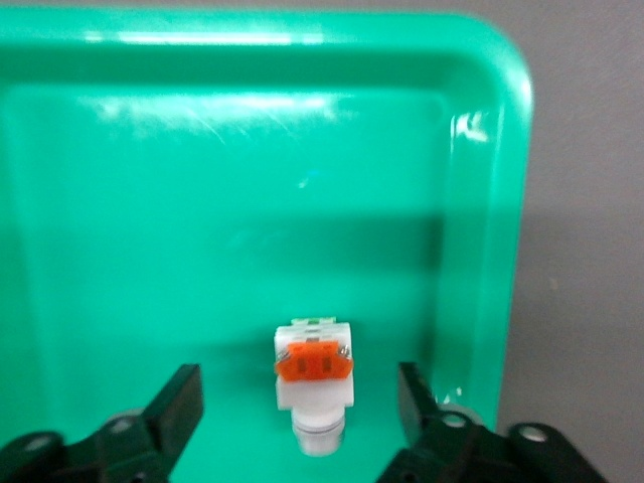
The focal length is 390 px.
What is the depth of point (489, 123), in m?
0.163
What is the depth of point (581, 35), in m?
0.178
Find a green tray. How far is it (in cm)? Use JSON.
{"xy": [219, 176], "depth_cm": 19.0}
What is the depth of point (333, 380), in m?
0.183
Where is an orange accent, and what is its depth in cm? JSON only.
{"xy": [314, 361], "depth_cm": 18.1}
